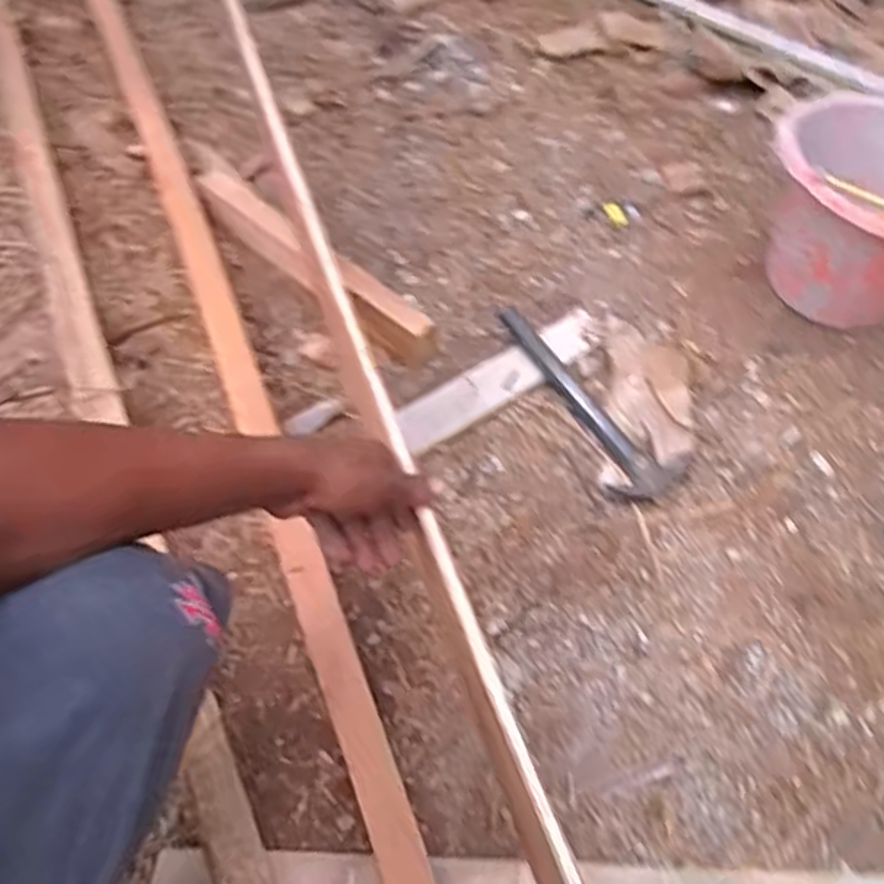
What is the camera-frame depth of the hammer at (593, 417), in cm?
93.8
